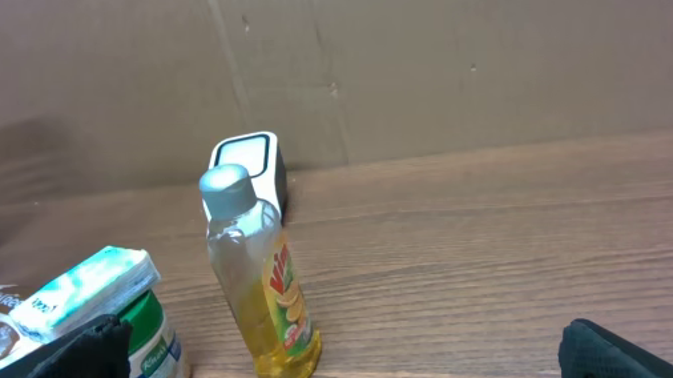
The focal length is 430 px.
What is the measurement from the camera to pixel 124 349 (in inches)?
3.79

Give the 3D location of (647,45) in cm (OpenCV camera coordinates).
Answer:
(36.4, -16.8, 48.2)

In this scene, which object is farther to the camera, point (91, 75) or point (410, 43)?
point (91, 75)

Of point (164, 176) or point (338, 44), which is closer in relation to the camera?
point (338, 44)

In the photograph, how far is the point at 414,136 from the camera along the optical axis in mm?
604

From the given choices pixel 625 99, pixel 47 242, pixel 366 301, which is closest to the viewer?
pixel 366 301

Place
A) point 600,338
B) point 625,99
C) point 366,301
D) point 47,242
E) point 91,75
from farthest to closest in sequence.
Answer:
1. point 91,75
2. point 47,242
3. point 625,99
4. point 366,301
5. point 600,338

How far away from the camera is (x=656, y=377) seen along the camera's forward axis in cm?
6.6

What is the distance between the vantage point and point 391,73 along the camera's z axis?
57.1cm

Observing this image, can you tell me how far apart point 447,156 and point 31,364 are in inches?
22.60

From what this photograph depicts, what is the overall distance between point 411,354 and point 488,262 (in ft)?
0.398

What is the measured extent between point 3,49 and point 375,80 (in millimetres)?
607

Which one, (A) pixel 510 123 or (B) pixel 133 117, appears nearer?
(A) pixel 510 123

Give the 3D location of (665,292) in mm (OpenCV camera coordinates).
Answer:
(246, 77, 309)

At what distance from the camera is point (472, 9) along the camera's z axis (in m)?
0.509

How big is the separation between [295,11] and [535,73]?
0.317 metres

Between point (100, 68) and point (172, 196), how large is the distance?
226 mm

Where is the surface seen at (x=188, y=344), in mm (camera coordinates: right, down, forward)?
(-128, 135, 381)

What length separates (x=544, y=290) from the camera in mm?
339

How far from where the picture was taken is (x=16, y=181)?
832mm

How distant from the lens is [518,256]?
1.258 feet

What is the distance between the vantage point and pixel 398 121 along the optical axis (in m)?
0.601

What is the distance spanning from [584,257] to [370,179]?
294 mm
